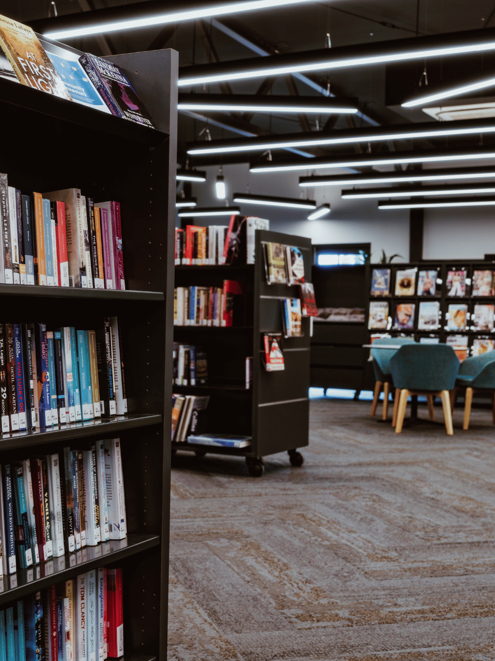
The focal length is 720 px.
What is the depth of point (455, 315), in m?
9.52
